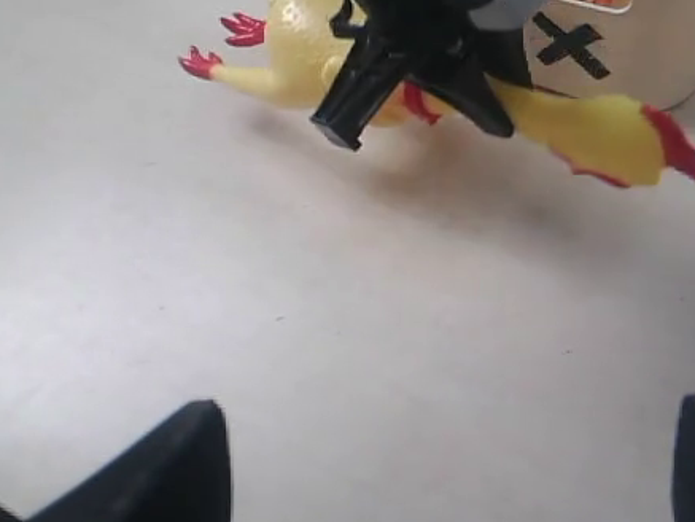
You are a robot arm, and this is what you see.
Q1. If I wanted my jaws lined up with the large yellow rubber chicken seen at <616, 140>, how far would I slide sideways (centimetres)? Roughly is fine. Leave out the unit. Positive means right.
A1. 7

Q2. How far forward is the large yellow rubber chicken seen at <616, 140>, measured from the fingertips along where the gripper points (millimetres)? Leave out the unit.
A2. 228

